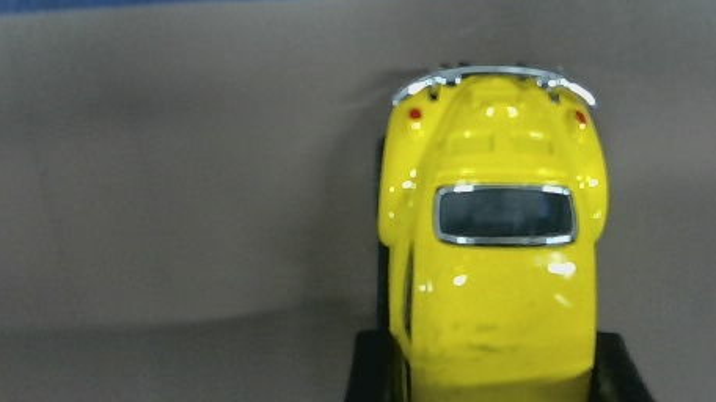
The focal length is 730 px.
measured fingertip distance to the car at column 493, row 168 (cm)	5
